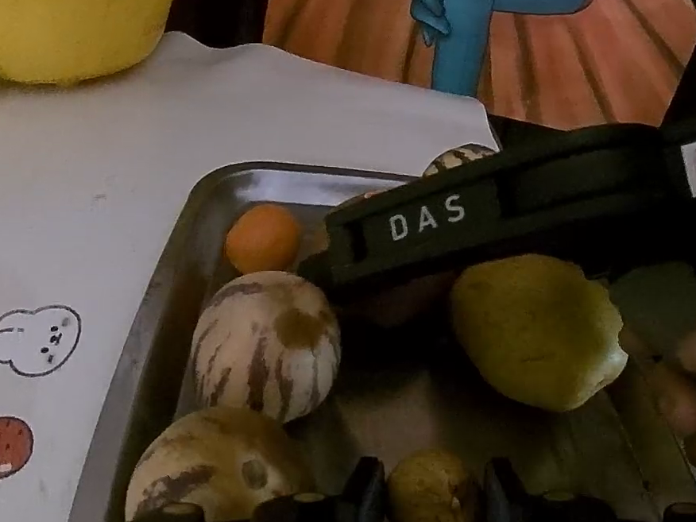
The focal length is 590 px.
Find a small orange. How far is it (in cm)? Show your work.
Location: (262, 237)
Endpoints: (225, 242), (302, 234)
Apparent span = √((302 - 225)² + (242 - 234)²) = 77 px
Real span ≈ 3.3 cm
Distance = focal length · real span / apparent span = 590 · 3.3 / 77 = 25.3 cm
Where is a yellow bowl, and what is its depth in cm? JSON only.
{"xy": [71, 16], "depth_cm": 31.3}
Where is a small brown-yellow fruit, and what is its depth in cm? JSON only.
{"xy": [435, 497], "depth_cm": 13.4}
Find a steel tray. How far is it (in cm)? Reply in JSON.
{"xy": [165, 272], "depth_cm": 22.1}
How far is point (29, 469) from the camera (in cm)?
14.9
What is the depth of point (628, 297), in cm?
16.8
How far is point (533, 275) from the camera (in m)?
0.205
